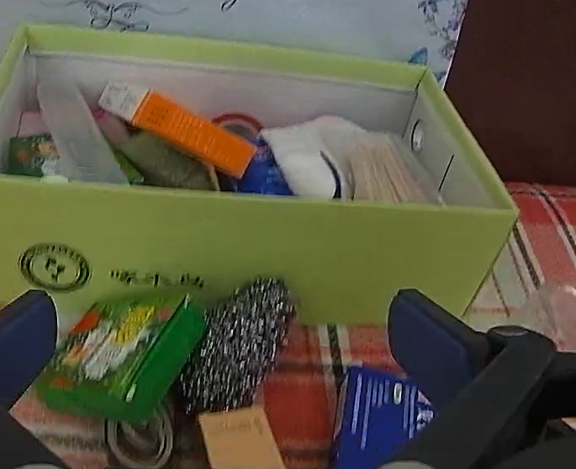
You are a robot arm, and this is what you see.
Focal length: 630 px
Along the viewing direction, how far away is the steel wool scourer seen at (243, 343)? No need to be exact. Around 0.28 m.
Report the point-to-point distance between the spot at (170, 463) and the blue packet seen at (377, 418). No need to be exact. Around 0.10 m.
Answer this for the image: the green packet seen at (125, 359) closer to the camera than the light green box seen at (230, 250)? Yes.
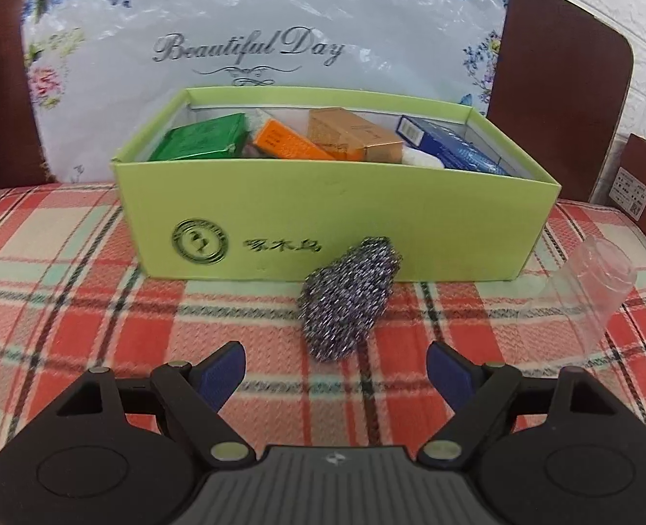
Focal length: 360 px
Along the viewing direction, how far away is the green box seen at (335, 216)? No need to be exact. Around 0.20 m.
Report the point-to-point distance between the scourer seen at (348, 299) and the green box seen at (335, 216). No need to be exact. Around 0.05 m.
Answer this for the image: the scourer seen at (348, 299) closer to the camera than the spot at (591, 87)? Yes.
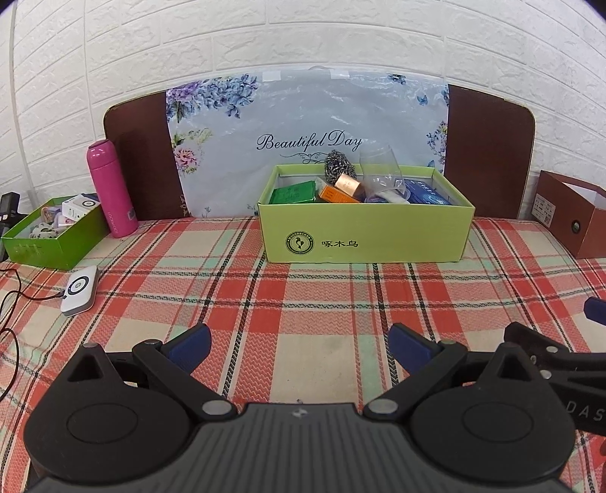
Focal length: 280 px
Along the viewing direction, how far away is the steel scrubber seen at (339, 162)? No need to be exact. Around 0.39 m.
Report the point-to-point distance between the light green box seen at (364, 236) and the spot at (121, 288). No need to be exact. Around 0.34 m.
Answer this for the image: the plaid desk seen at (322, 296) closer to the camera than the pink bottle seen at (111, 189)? Yes.
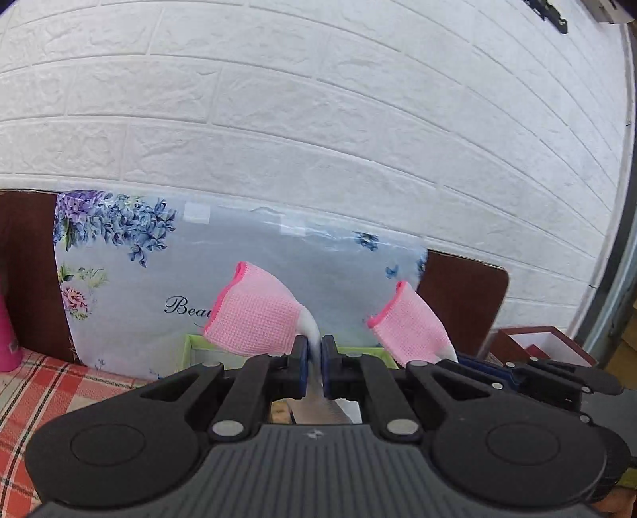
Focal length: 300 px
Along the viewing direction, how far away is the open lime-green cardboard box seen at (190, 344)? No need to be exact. Around 0.34 m.
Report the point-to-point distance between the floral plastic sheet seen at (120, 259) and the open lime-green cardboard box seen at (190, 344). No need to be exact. Around 0.14 m.
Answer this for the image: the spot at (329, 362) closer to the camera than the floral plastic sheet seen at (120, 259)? Yes.
